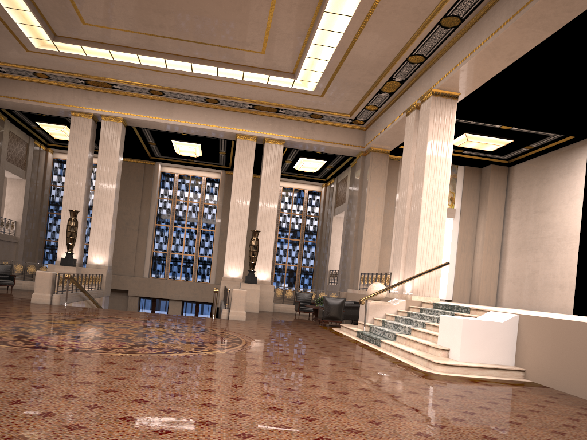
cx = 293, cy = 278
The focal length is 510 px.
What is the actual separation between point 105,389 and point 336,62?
12.1 m

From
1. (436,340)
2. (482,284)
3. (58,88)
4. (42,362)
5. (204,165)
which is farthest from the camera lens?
(204,165)

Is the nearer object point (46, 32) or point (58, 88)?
point (46, 32)

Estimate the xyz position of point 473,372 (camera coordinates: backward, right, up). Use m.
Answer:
(-7.52, 2.68, -1.41)

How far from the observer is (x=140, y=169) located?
80.3 ft

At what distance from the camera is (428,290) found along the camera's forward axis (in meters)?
12.8

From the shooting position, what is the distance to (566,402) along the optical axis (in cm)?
603

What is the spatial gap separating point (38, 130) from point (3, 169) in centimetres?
272

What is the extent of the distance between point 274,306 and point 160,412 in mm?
14664

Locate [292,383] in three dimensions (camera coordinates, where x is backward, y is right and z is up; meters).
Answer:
(-5.57, -0.02, -1.17)

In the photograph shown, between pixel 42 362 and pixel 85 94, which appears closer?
pixel 42 362

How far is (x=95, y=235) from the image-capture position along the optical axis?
17779mm

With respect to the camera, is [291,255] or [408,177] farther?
[291,255]

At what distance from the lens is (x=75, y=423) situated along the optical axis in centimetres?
347

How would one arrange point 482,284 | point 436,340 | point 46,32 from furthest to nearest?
1. point 482,284
2. point 46,32
3. point 436,340

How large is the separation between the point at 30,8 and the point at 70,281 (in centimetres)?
688

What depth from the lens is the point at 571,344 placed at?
6.72m

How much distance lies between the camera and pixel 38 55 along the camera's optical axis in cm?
1547

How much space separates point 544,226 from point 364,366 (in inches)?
492

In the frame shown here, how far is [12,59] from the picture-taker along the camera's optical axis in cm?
1597

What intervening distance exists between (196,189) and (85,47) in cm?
1118

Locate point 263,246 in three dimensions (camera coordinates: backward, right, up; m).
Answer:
(-18.67, -1.09, 1.18)

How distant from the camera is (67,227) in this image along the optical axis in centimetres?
1632
